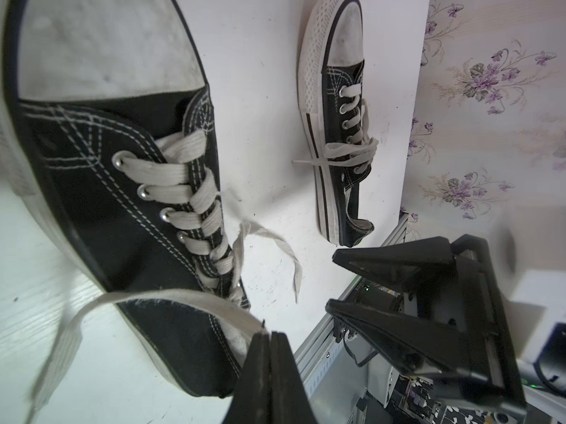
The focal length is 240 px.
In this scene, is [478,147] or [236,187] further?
[478,147]

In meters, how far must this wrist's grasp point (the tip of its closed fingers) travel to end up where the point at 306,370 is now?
0.360

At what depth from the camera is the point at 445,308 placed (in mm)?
179

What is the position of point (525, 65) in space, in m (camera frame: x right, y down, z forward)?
(0.463, -0.263, 0.474)

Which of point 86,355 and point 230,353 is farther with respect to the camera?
point 230,353

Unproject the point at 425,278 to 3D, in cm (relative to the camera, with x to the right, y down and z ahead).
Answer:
(11.3, 5.0, 19.5)

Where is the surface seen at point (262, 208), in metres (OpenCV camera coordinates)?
(-0.020, -0.003, 0.223)

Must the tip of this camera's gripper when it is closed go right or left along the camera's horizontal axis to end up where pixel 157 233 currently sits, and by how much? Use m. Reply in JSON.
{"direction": "left", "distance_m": 0.063}

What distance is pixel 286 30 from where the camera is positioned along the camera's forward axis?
7.70 inches

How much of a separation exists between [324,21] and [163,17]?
0.143 meters

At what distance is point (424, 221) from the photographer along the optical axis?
691 millimetres

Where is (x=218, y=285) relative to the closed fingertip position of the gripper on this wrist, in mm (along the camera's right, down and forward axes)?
(-34, -9, 44)

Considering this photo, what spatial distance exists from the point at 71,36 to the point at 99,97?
0.018 meters

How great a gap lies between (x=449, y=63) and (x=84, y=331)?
730mm

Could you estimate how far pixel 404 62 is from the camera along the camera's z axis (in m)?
0.415

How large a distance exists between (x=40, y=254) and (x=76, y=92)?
7.9cm

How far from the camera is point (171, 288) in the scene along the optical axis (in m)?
0.141

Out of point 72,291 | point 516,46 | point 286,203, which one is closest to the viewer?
point 72,291

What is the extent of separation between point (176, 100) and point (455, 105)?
65.7 centimetres

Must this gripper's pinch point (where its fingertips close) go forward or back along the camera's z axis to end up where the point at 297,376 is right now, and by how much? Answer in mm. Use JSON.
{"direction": "back", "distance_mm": 25}

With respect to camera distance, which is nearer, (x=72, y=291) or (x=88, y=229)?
(x=88, y=229)

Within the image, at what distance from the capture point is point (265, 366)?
75 mm

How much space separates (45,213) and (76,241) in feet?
0.050

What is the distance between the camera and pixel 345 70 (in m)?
0.206

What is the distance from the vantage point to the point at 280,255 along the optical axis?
26.4cm

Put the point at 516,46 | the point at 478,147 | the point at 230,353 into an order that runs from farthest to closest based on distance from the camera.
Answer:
1. the point at 478,147
2. the point at 516,46
3. the point at 230,353

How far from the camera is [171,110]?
0.340 ft
